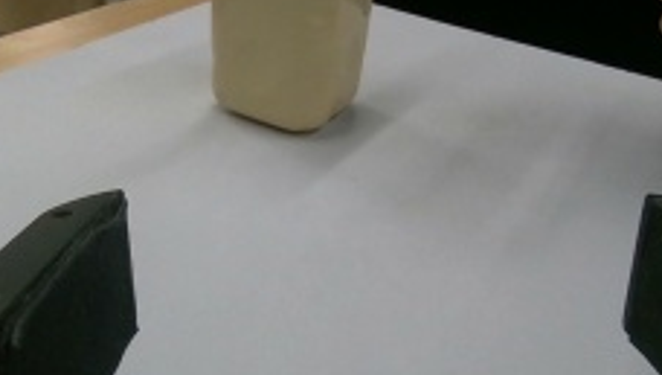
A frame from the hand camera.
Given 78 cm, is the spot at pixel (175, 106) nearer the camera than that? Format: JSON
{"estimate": true}
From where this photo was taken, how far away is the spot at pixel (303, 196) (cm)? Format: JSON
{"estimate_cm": 35.3}
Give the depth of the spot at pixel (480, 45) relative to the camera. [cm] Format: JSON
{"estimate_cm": 57.7}
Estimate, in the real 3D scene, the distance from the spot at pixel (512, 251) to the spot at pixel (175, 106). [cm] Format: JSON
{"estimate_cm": 23.7}
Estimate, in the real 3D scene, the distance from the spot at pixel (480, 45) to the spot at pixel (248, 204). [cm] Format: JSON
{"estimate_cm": 32.7}
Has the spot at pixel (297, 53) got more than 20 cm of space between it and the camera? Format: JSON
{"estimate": true}
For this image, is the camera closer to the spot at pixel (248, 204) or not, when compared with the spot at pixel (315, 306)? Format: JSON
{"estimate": false}
